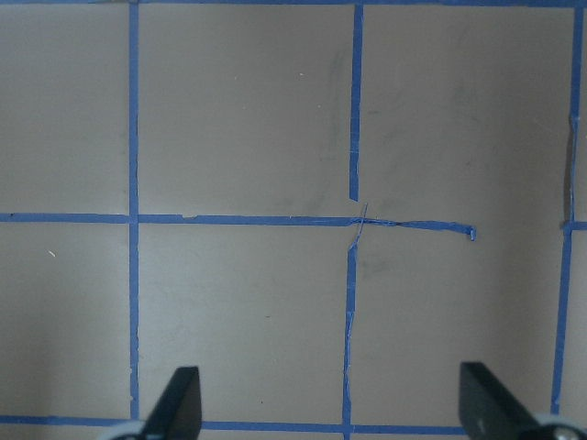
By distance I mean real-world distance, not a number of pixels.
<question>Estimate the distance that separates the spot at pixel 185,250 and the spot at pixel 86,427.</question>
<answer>24.1 cm</answer>
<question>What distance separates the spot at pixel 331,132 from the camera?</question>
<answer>46.6 cm</answer>
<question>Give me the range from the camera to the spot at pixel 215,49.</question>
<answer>46.2 cm</answer>
